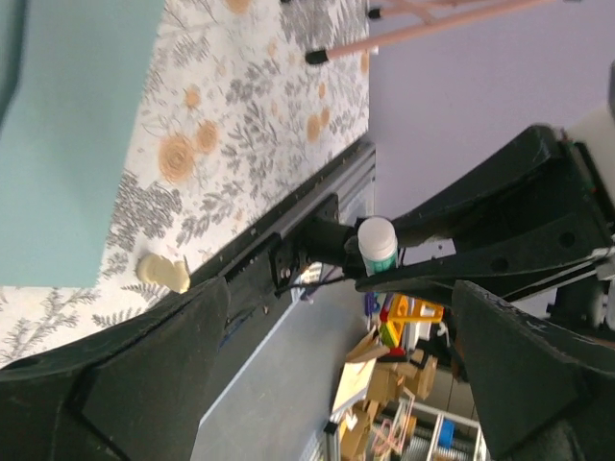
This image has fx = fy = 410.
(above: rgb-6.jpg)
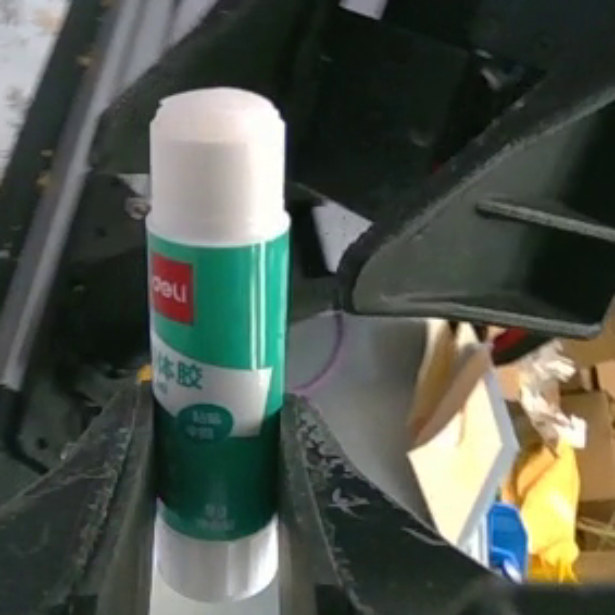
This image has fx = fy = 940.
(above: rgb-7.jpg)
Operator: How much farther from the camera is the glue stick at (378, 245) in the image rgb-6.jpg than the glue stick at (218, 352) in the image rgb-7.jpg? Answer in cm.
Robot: 7.6 cm
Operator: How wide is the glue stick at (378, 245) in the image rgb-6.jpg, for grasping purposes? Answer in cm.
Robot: ~1.9 cm
